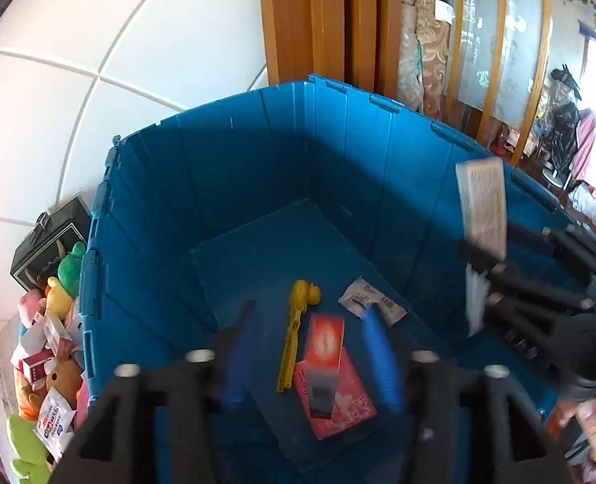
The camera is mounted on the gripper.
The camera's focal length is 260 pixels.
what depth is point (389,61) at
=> Approximately 676 millimetres
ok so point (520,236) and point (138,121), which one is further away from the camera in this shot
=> Point (138,121)
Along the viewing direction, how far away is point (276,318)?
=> Approximately 428 millimetres
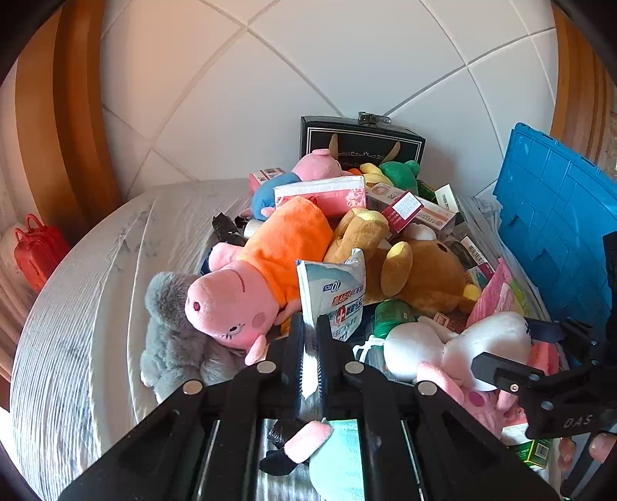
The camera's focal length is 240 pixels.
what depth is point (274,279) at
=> Approximately 226 millimetres
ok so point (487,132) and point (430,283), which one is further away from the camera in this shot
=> Point (487,132)
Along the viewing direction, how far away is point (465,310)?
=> Approximately 219 millimetres
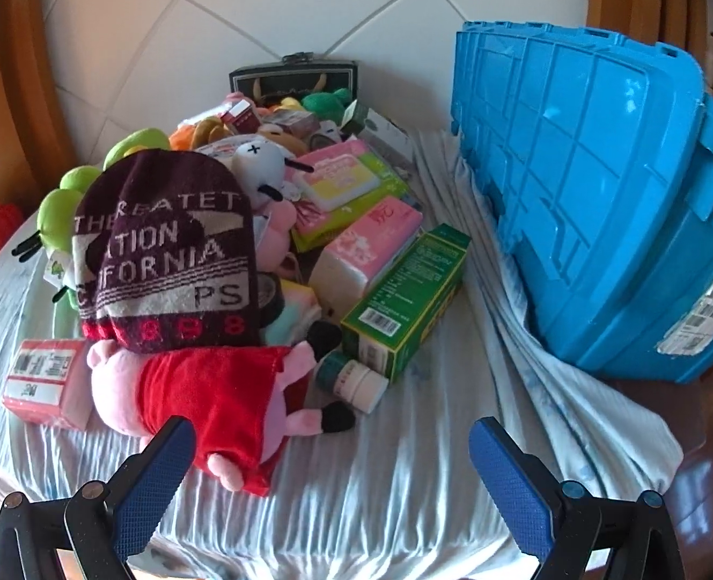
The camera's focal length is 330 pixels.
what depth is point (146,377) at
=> Approximately 192 millimetres
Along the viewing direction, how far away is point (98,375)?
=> Approximately 196 millimetres
